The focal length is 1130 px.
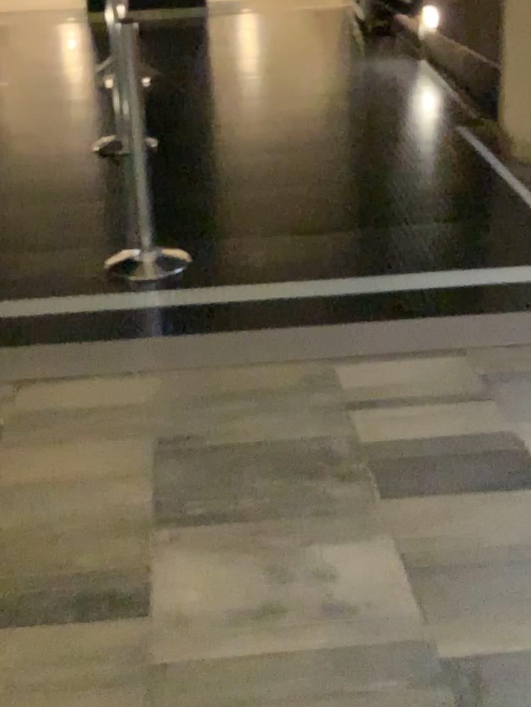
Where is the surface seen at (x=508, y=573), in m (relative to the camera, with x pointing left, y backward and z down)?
(-0.56, -2.68, 0.50)

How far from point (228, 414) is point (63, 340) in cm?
86

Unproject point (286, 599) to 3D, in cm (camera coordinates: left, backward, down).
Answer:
(-5, -262, 55)

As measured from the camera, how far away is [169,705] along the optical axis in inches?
91.0

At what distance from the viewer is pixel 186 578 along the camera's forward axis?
2713 mm

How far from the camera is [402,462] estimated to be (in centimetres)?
319

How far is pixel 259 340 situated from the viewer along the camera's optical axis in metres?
4.01

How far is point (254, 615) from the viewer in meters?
2.57

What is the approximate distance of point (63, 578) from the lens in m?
2.73

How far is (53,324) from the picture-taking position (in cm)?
419

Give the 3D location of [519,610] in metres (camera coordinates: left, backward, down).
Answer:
(-0.55, -2.55, 0.56)

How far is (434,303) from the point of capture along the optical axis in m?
4.21

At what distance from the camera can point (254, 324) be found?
4.14 m
